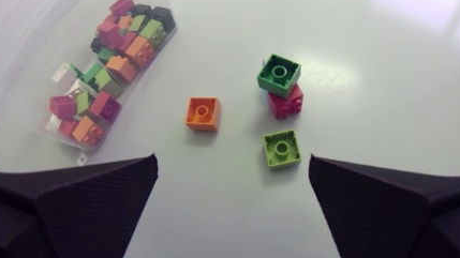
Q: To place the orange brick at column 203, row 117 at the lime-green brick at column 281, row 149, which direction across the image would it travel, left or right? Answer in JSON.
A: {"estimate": "right"}
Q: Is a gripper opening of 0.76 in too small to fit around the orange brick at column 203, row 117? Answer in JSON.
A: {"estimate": true}
